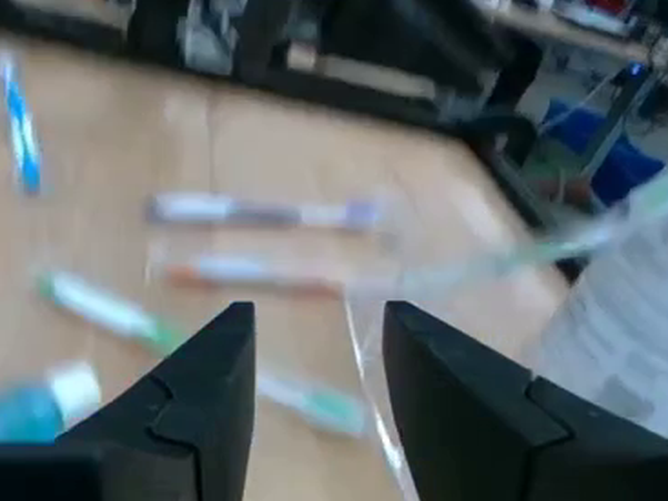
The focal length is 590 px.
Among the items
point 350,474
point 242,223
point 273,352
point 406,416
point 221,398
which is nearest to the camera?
point 221,398

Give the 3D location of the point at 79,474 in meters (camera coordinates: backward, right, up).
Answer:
(-0.034, -0.015, -0.013)

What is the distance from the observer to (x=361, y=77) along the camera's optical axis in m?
0.717

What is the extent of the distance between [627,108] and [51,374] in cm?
320.6

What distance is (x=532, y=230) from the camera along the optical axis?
0.574 metres

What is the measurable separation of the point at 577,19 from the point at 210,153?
94.84 inches

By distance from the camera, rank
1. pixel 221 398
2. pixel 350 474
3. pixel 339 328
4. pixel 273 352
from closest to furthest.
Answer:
1. pixel 221 398
2. pixel 350 474
3. pixel 273 352
4. pixel 339 328

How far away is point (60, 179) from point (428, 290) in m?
0.272

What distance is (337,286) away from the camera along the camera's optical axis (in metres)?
0.403

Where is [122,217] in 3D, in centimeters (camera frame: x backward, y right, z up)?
(-37.9, -14.2, 2.2)

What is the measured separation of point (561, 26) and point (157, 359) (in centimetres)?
242.8

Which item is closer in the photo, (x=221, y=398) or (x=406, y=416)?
(x=221, y=398)

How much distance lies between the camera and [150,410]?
0.063m

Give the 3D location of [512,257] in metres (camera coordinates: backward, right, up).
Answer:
(-0.519, 0.148, -0.005)

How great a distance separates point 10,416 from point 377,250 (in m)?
0.290

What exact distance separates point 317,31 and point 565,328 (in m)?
0.221

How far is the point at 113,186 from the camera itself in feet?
1.315

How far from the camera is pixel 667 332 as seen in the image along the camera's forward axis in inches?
12.18

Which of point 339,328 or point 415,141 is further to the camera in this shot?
point 415,141

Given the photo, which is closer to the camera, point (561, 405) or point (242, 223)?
point (561, 405)

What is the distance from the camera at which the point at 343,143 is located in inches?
23.39

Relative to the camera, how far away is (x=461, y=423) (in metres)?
0.077

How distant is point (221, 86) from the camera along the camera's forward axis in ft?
1.984
